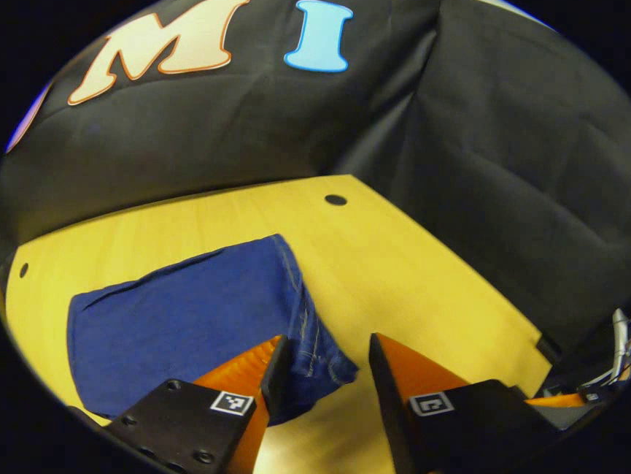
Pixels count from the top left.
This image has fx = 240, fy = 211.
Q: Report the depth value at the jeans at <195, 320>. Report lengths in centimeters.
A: I'd estimate 20.6 cm.
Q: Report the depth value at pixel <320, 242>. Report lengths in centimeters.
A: I'd estimate 36.4 cm.
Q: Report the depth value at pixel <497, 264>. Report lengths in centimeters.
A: I'd estimate 44.3 cm.
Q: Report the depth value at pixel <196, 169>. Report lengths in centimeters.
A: I'd estimate 39.7 cm.
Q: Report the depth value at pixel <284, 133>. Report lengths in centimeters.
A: I'd estimate 44.3 cm.
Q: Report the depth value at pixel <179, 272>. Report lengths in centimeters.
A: I'd estimate 26.8 cm.
